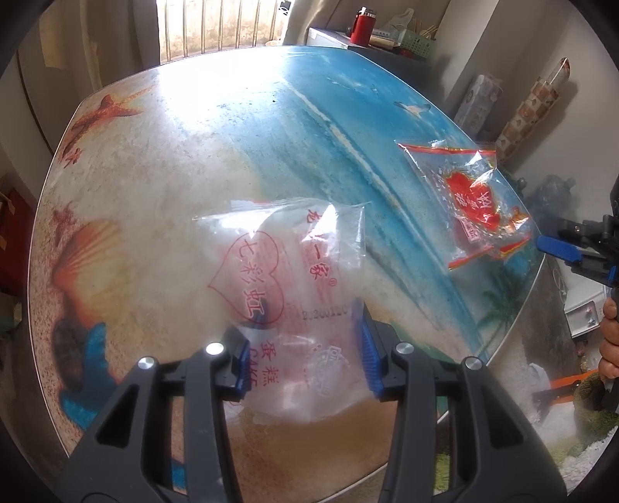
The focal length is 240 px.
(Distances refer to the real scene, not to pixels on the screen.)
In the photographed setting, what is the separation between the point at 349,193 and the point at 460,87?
1.41 m

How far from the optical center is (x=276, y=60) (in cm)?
29.6

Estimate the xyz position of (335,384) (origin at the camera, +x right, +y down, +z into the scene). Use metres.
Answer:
(0.012, 0.070, 0.106)

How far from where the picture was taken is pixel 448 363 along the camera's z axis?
7.2 cm

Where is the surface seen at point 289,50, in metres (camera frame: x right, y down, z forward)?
(-0.043, -0.369, 0.335)

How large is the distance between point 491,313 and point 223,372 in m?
0.20

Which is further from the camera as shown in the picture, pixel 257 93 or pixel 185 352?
pixel 257 93

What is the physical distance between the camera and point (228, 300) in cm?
12.2

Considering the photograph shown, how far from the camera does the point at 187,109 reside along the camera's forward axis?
0.20 metres

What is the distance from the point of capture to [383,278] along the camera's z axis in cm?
15.1

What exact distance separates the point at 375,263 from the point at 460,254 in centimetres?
8.8

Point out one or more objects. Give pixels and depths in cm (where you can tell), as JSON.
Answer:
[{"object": "beach-print table", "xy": [154, 193], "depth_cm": 14.6}, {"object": "red flask", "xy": [361, 25]}, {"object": "clear cake wrapper", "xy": [293, 279]}]

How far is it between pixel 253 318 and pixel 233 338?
2.1 centimetres

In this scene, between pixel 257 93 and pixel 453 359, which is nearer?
pixel 453 359

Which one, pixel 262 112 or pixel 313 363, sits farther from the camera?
pixel 262 112

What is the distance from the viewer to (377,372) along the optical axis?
0.245 ft

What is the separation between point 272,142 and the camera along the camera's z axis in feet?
0.63

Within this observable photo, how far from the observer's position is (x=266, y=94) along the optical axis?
23.3cm
